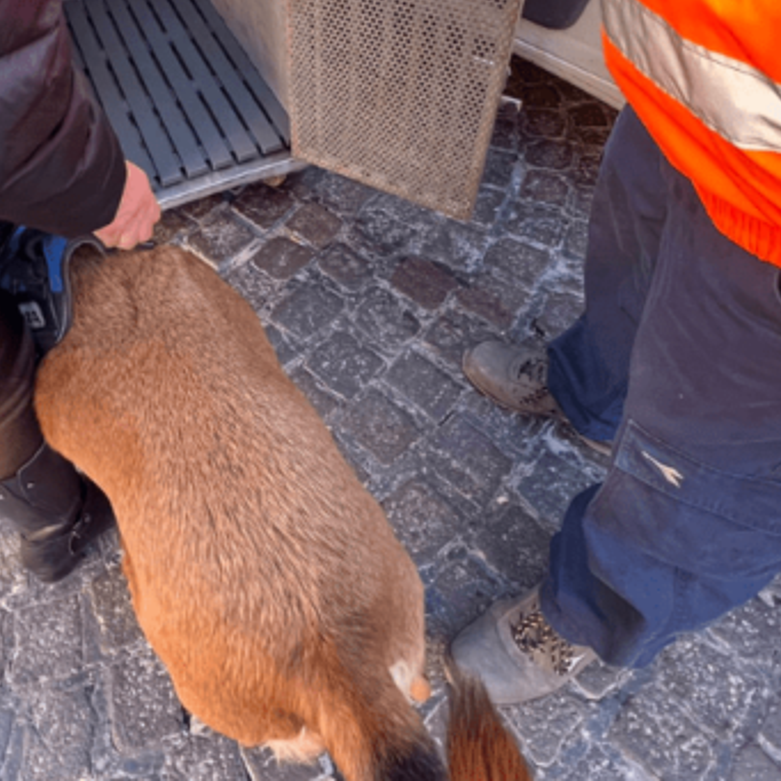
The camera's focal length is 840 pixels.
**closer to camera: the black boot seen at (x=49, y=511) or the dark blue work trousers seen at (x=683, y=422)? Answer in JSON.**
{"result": "dark blue work trousers"}

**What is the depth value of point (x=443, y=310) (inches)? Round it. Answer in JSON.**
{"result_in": 66}

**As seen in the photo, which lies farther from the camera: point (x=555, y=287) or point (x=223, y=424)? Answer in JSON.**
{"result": "point (x=555, y=287)"}

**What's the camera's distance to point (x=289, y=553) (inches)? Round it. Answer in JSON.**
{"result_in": 38}

